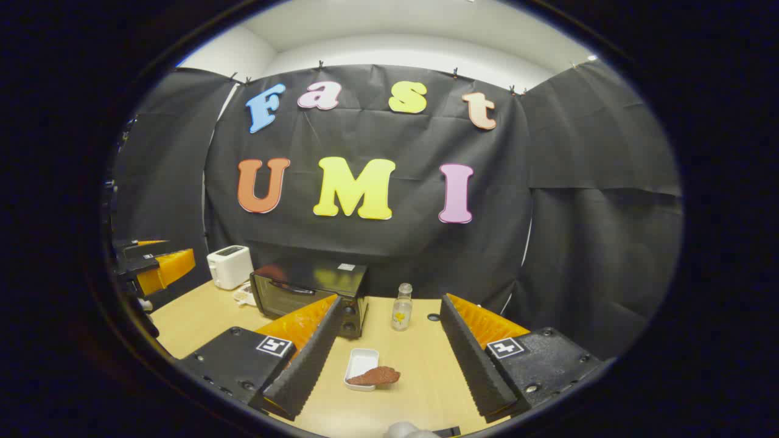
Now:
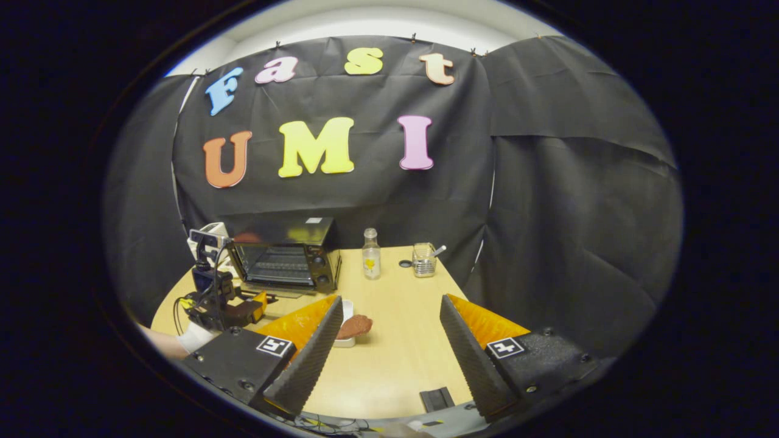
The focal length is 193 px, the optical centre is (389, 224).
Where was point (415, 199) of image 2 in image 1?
[450, 251]
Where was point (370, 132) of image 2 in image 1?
[411, 179]
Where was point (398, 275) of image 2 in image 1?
[426, 328]
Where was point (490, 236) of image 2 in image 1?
[519, 290]
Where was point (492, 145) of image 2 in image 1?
[530, 197]
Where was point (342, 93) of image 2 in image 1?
[385, 132]
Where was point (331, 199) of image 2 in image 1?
[365, 245]
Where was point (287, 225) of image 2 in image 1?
[317, 266]
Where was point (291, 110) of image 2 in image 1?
[332, 143]
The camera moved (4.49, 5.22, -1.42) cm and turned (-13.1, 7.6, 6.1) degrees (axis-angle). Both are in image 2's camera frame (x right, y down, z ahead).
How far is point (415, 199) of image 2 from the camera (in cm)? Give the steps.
Same point in image 1: (450, 251)
Lens distortion: small
Corrected for the turn = (450, 251) rotated by (13.1, -7.6, -6.1) degrees = (423, 201)
Shift in x = 423 - 415 = 8 px, too small to triangulate
Depth by eye ≈ 89.4 cm
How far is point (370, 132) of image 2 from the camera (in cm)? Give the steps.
Same point in image 1: (411, 179)
Lens distortion: too large to triangulate
Depth by eye ≈ 77.8 cm
